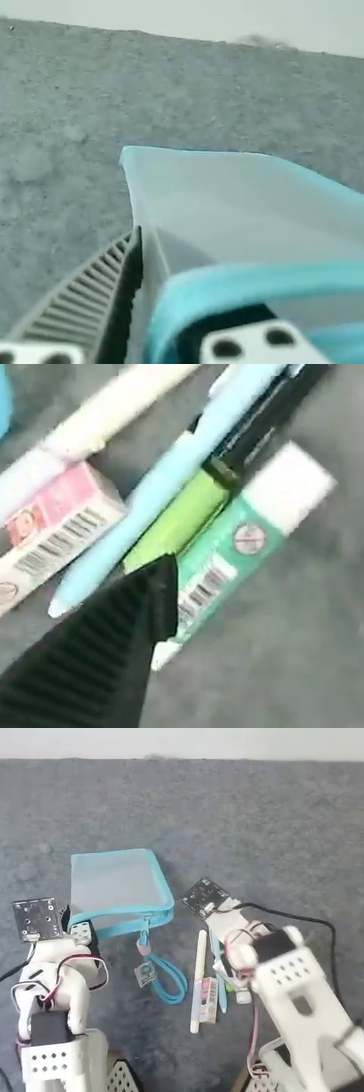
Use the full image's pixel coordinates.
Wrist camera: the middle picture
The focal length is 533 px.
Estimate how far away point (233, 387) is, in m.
0.159
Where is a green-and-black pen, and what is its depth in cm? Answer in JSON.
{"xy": [308, 371], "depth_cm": 16.0}
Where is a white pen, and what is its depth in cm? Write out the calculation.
Pixel: (72, 442)
Endpoints: (59, 423), (87, 457)
Size in the image = sqrt((87 - 59)^2 + (457 - 423)^2) = 44 px
True size: about 1.3 cm
Depth = focal length * true size / size in the image = 533 * 1.3 / 44 = 15.7 cm
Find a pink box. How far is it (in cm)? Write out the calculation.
Pixel: (30, 543)
Endpoints: (6, 524), (50, 577)
Size in the image = sqrt((50 - 6)^2 + (577 - 524)^2) = 69 px
True size: about 2.1 cm
Depth = focal length * true size / size in the image = 533 * 2.1 / 69 = 16.2 cm
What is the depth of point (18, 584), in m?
0.158
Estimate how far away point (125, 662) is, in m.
0.096
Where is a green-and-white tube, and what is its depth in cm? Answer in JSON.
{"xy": [243, 538], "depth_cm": 15.9}
